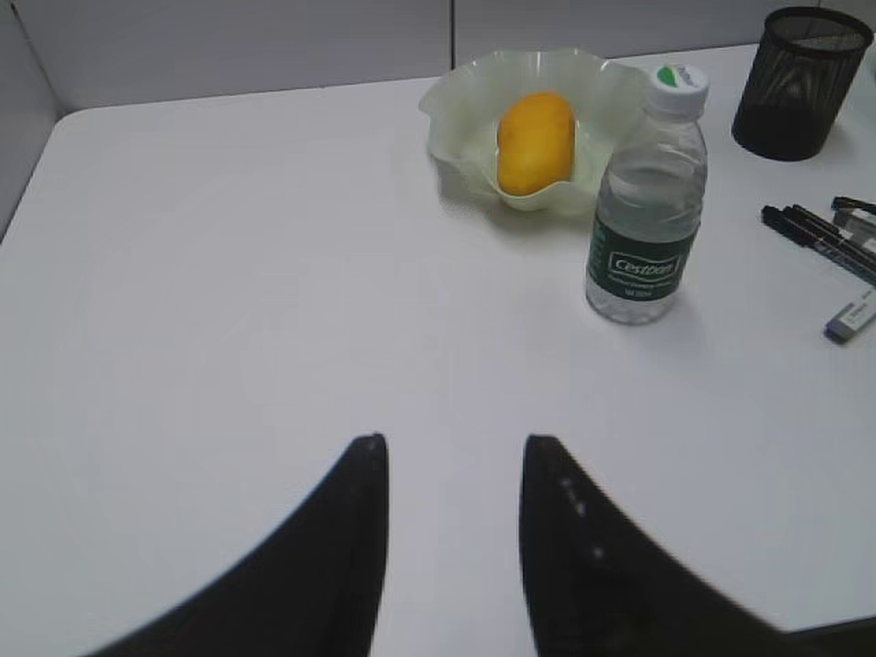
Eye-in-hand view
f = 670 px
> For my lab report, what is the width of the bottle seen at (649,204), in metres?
0.057
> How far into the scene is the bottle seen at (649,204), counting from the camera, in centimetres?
38.7
